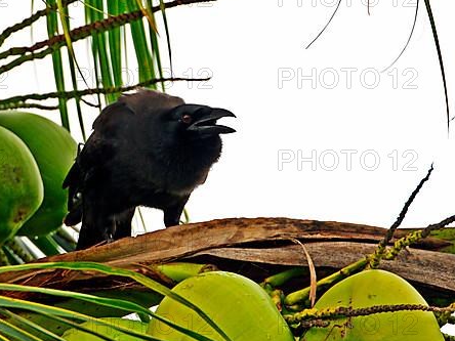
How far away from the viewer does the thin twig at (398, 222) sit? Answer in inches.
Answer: Roughly 78.1 inches.
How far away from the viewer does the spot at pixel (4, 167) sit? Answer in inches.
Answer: Roughly 97.5 inches.
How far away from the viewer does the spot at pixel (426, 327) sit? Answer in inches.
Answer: Roughly 75.4 inches.
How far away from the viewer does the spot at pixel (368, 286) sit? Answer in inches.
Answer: Roughly 76.3 inches.
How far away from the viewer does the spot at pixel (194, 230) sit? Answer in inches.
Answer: Roughly 85.9 inches.
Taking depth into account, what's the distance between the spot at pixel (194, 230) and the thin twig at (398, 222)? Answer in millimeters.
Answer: It's about 318 millimeters.
